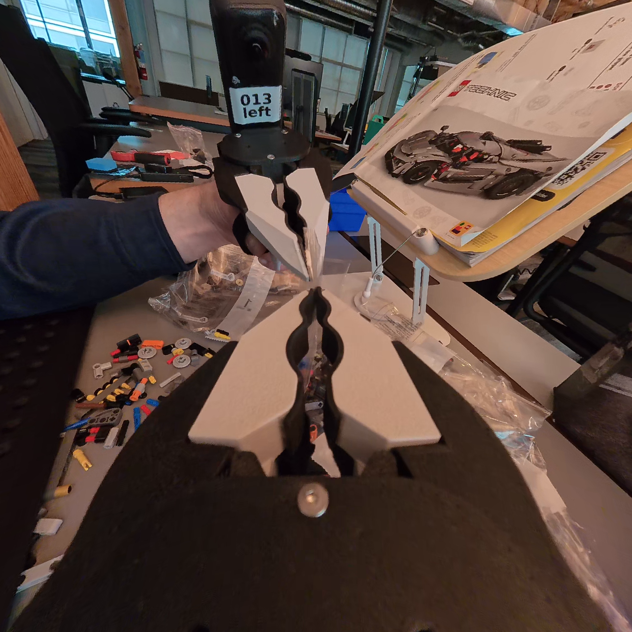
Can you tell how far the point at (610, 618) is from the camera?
approximately 7.0 in

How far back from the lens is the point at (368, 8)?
approximately 188.6 in

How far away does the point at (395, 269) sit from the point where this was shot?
approximately 23.9 in

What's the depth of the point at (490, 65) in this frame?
approximately 15.5 in

